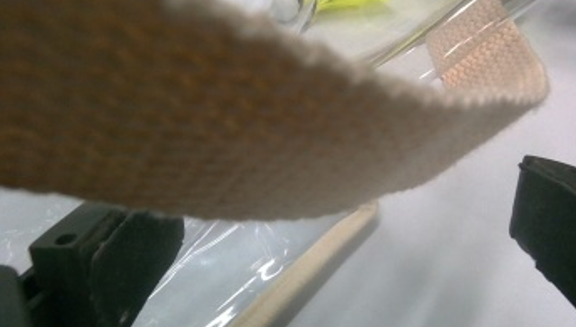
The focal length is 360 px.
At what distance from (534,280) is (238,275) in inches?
5.10

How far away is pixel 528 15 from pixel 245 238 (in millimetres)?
349

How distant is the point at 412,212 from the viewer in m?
0.18

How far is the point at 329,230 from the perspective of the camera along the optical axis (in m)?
0.16

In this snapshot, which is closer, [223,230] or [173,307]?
[173,307]

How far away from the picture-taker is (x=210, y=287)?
14.4 cm

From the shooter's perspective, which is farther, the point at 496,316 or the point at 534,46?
the point at 534,46

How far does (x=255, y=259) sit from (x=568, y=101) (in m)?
0.25

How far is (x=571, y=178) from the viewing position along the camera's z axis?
7.7 centimetres

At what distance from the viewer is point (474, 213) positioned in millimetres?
177

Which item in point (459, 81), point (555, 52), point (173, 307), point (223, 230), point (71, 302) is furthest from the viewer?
point (555, 52)

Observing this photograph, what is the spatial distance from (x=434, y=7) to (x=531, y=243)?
0.30 m

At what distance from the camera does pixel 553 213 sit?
77 mm

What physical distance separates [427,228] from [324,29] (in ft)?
0.61

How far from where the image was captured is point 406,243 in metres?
0.16

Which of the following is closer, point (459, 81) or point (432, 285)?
point (459, 81)

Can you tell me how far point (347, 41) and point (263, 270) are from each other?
19.8 cm

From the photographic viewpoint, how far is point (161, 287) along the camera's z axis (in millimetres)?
143

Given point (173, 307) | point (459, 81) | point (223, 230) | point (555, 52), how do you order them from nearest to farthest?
1. point (459, 81)
2. point (173, 307)
3. point (223, 230)
4. point (555, 52)

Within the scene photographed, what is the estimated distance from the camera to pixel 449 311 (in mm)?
145

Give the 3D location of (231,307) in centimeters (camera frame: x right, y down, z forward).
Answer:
(-2.1, 5.4, 13.9)

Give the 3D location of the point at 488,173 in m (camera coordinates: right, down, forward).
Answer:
(0.112, 0.006, 0.196)

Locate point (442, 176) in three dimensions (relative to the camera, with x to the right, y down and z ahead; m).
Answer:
(0.084, 0.007, 0.192)
